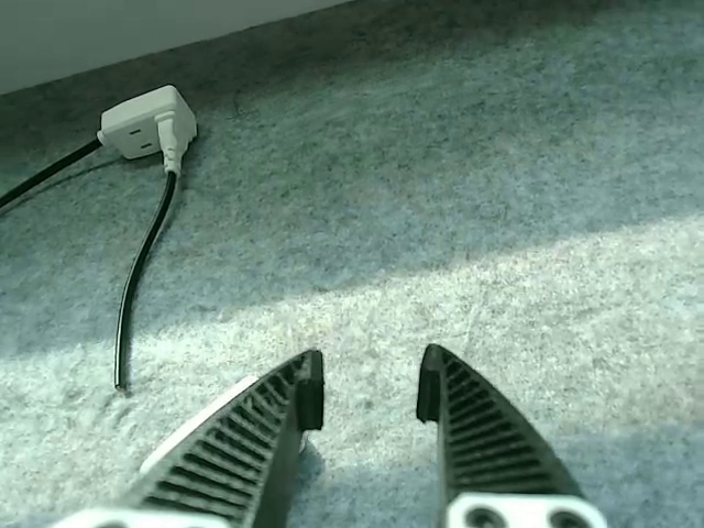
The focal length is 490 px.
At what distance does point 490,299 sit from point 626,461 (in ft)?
0.227

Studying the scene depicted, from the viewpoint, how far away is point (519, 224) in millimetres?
210

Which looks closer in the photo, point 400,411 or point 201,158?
point 400,411

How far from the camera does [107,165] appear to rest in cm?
29.8

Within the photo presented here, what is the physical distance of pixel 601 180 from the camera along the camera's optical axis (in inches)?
8.47

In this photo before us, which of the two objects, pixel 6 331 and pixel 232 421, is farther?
pixel 6 331

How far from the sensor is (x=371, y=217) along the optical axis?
229 mm

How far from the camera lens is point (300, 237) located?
0.230 meters

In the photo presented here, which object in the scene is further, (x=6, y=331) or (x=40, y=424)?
(x=6, y=331)

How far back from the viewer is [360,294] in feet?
0.674

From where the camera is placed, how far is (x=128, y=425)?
19.0 centimetres

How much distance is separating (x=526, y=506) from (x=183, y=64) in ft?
1.172

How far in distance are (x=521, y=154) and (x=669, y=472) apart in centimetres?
14.3

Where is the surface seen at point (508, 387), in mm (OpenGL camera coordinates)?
(50, -42, -171)

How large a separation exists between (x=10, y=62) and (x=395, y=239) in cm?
38.0

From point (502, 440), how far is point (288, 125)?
9.02 inches

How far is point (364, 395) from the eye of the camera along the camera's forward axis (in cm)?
17.9

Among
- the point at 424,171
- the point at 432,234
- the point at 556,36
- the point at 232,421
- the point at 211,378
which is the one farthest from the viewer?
the point at 556,36

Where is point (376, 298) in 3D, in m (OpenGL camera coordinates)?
(0.005, -0.013, -0.202)

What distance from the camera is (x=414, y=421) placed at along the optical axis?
0.558 feet

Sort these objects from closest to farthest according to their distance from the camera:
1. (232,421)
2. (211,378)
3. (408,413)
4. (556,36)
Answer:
(232,421)
(408,413)
(211,378)
(556,36)

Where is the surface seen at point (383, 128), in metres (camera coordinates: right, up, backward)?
(0.010, 0.074, -0.264)

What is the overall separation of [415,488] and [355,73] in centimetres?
23.4
